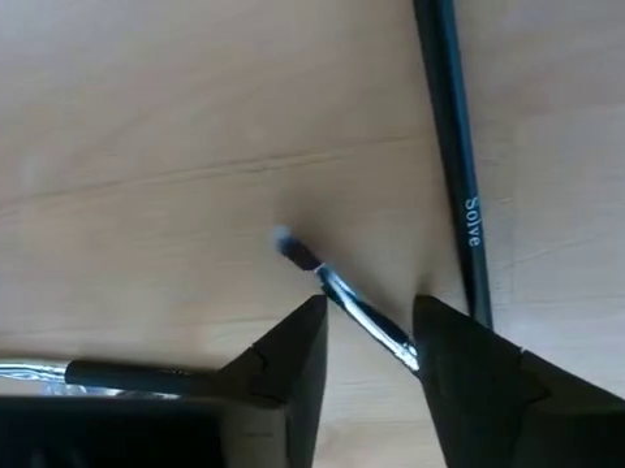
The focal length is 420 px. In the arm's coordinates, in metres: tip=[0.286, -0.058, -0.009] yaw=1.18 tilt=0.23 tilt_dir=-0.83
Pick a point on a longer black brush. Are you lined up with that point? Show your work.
Longer black brush: at (457, 156)
Spot straight below the gripper: (358, 308)
Offset right in the picture ≈ 0.019 m
Offset up in the picture ≈ 0.043 m
Picture right, in the arm's axes = (cos(yaw), sin(yaw)) = (cos(1.18), sin(1.18)) = (0.381, 0.925)
Picture up, in the arm's axes = (-sin(yaw), cos(yaw)) = (-0.925, 0.381)
Move = offset right · picture right + offset up · picture up = 0.019 · (0.381, 0.925) + 0.043 · (-0.925, 0.381) = (-0.033, 0.034) m
Goal = tip + move = (0.286, -0.058) + (-0.033, 0.034) = (0.253, -0.024) m
Distance to move = √((-0.033)² + 0.034²) = 0.047 m
Lined up (within 0.02 m)? 0.047 ≥ 0.02, so no
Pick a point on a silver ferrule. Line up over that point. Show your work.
Silver ferrule: at (335, 289)
Spot straight below the gripper: (358, 308)
Offset right in the picture ≈ -0.006 m
Offset up in the picture ≈ 0.005 m
Picture right, in the arm's axes = (cos(yaw), sin(yaw)) = (cos(1.18), sin(1.18)) = (0.381, 0.925)
Picture up, in the arm's axes = (-sin(yaw), cos(yaw)) = (-0.925, 0.381)
Move = offset right · picture right + offset up · picture up = -0.006 · (0.381, 0.925) + 0.005 · (-0.925, 0.381) = (-0.007, -0.004) m
Goal = tip + move = (0.286, -0.058) + (-0.007, -0.004) = (0.279, -0.062) m
Distance to move = √((-0.007)² + (-0.004)²) = 0.008 m
Already lined up (within 0.02 m)? 0.008 < 0.02, so yes
